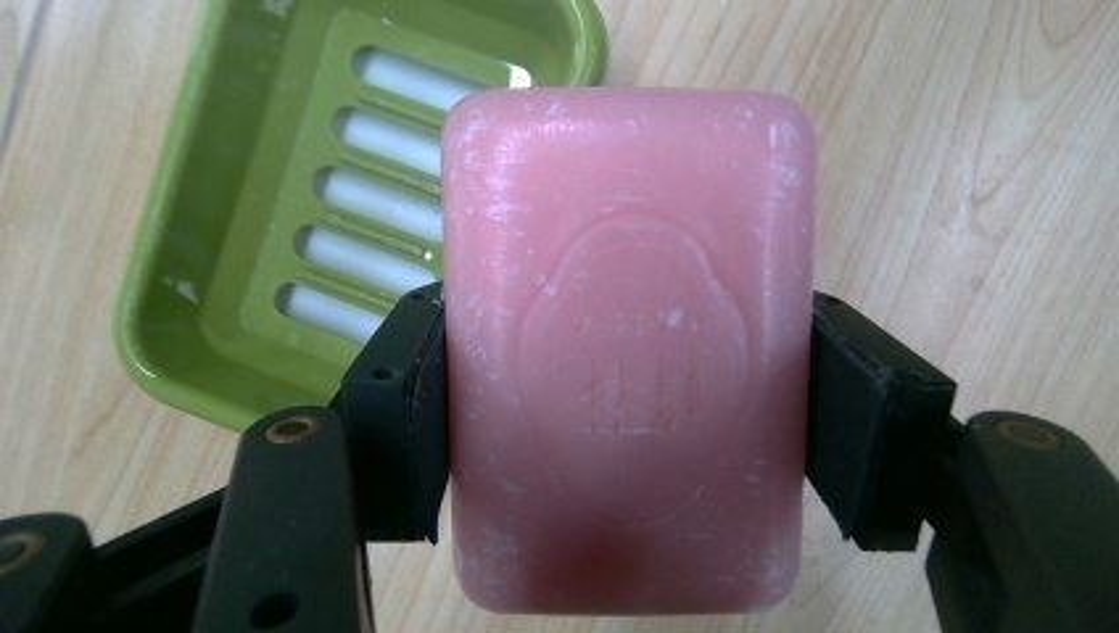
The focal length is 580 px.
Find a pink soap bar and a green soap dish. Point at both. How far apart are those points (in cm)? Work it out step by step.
Pink soap bar: at (626, 193), depth: about 6.7 cm
Green soap dish: at (288, 238), depth: about 15.9 cm
Gap across the image: about 8.3 cm
Depth gap = 15.9 - 6.7 = 9.2 cm
Distance = sqrt(gap across the image^2 + depth gap^2) = sqrt(8.3^2 + 9.2^2) = 12.4 cm
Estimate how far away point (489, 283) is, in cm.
6.8
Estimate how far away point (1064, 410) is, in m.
0.163
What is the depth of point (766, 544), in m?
0.076
